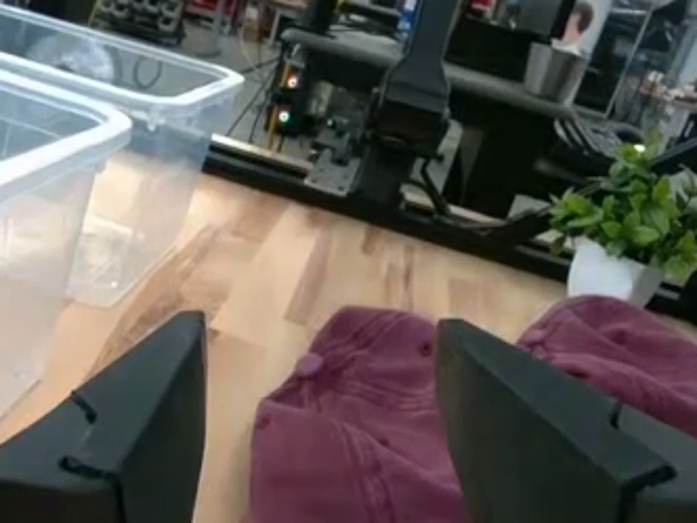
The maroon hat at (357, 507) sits 22 cm from the gripper's fingertips.
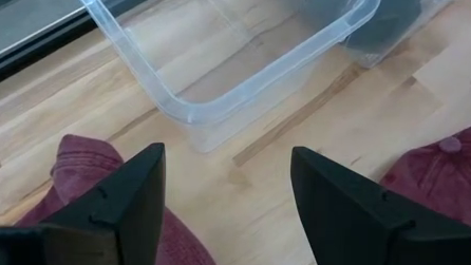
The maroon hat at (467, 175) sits 31 cm from the gripper's fingertips.
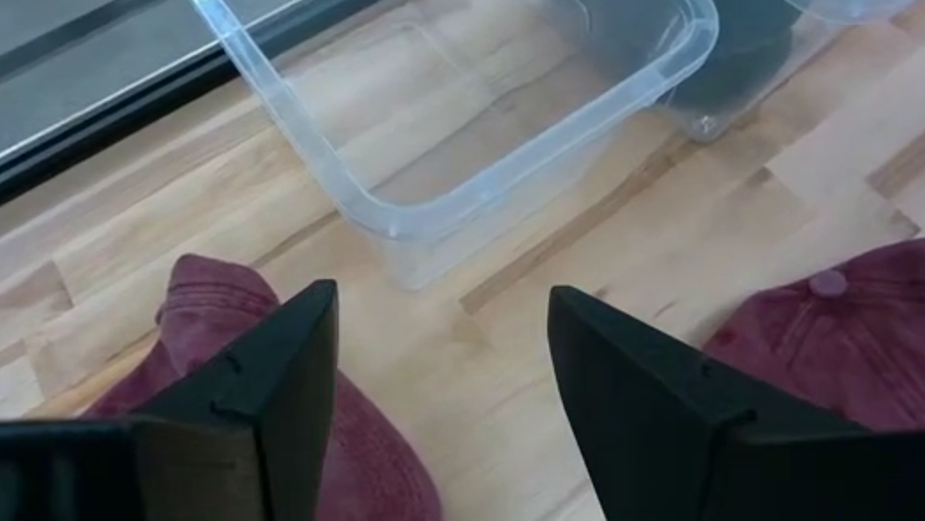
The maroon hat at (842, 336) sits 31 cm from the gripper's fingertips.
